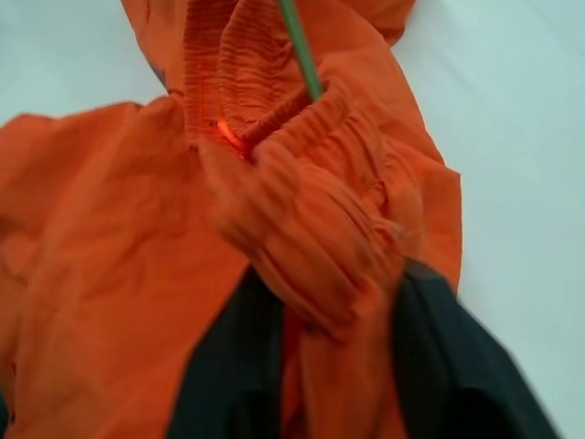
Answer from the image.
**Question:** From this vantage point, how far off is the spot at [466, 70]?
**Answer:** approx. 27.8 centimetres

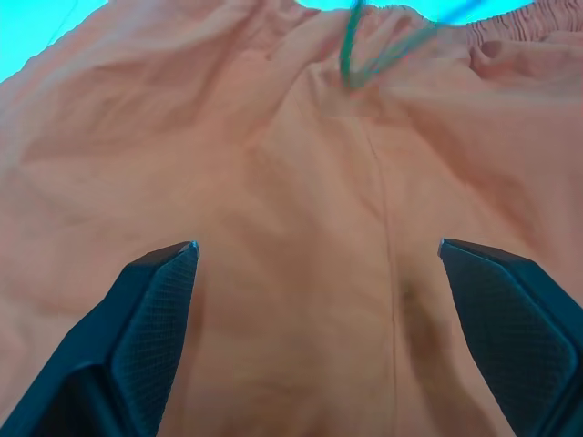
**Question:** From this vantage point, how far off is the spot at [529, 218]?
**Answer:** approx. 12.2 centimetres

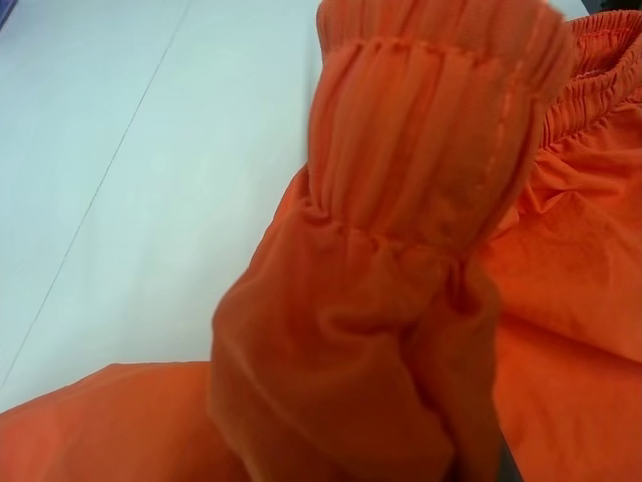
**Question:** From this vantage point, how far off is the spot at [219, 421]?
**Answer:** approx. 10.4 centimetres

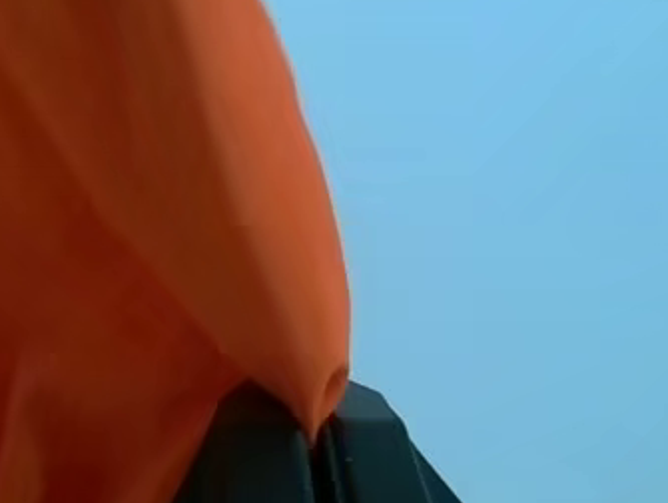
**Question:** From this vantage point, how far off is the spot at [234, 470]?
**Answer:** approx. 7.0 centimetres

